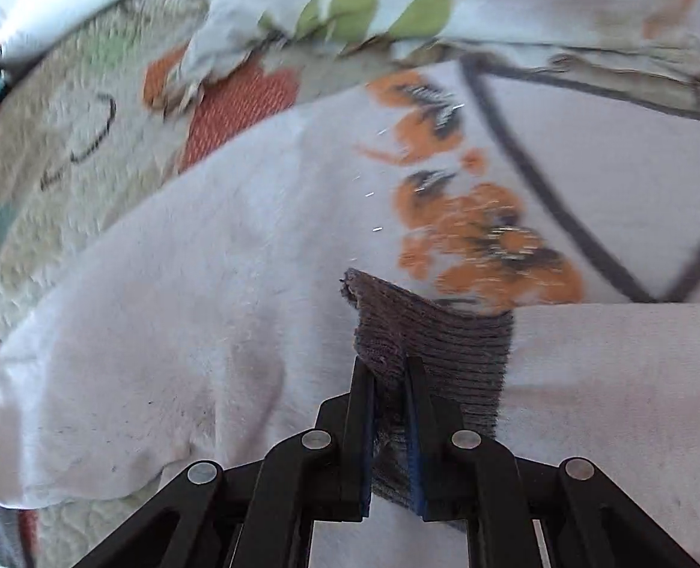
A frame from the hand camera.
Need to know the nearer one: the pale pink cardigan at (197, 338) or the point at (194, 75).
The nearer one is the pale pink cardigan at (197, 338).
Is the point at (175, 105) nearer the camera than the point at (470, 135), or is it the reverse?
The point at (470, 135) is closer to the camera.
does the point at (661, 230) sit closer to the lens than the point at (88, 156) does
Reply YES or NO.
YES
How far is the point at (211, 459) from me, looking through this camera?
The depth is 0.145 m.
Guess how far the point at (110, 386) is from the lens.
About 0.168 m.
